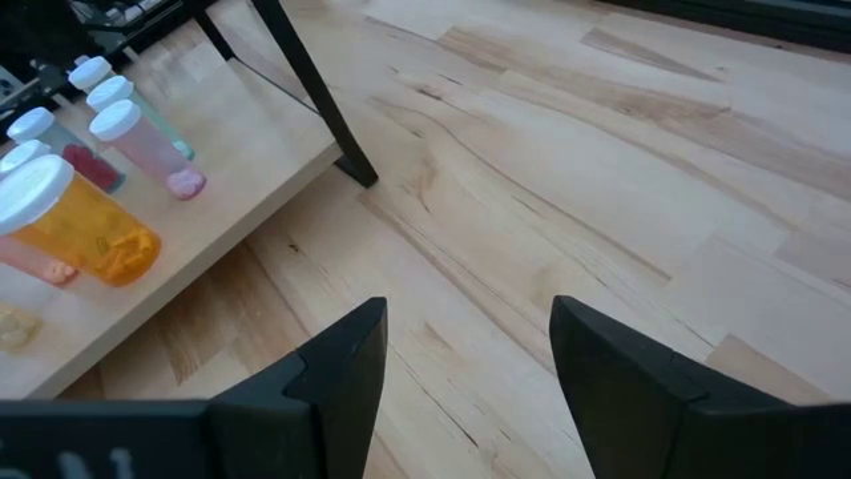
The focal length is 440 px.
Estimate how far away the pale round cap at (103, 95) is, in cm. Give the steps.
Real size ≈ 3.0 cm
Opposite edges: (87, 103), (131, 82)
Apparent size = √((131 − 87)² + (103 − 82)²) = 49 px
Distance from the camera = focal length × real size / apparent size = 440 × 3.0 / 49 = 26.9 cm
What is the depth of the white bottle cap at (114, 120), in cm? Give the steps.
Real size ≈ 2.6 cm
Opposite edges: (98, 137), (133, 102)
Apparent size = √((133 − 98)² + (137 − 102)²) = 49 px
Distance from the camera = focal length × real size / apparent size = 440 × 2.6 / 49 = 23.3 cm
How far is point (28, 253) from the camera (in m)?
0.25
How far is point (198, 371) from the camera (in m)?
0.25
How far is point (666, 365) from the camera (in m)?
0.07
